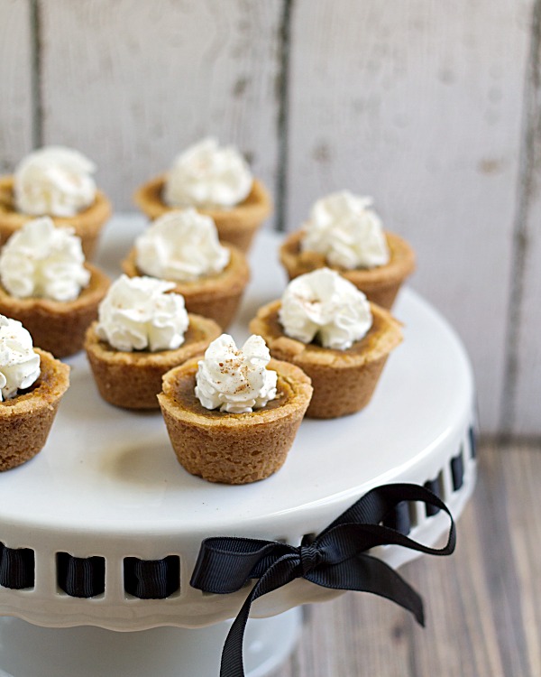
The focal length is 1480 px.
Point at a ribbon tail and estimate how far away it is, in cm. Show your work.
Position in the image: (371, 582)
Edges: (310, 571), (422, 600)
Span in pixels = sqrt((422 - 310)^2 + (600 - 571)^2) = 116 px
Physical span: about 3.8 cm
Distance from the camera = focal length * physical span / span in pixels = 1480 * 3.8 / 116 = 48.5 cm
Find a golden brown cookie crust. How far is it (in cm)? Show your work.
Position in the image: (331, 364)
Edges: (250, 329), (380, 373)
Span in pixels = sqrt((380 - 250)^2 + (373 - 329)^2) = 137 px
Physical span: about 4.8 cm
Distance from the camera = focal length * physical span / span in pixels = 1480 * 4.8 / 137 = 51.9 cm
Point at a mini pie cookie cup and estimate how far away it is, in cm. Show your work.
Position in the image: (233, 431)
Edges: (169, 431), (300, 421)
Span in pixels = sqrt((300 - 169)^2 + (431 - 421)^2) = 131 px
Physical span: about 4.2 cm
Distance from the camera = focal length * physical span / span in pixels = 1480 * 4.2 / 131 = 47.5 cm
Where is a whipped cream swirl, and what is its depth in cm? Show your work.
Position in the image: (142, 315)
Edges: (98, 310), (188, 320)
Span in pixels = sqrt((188 - 98)^2 + (320 - 310)^2) = 91 px
Physical span: about 3.1 cm
Distance from the camera = focal length * physical span / span in pixels = 1480 * 3.1 / 91 = 50.4 cm
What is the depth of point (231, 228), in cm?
59.9
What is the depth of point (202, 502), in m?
0.472
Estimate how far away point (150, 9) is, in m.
0.660
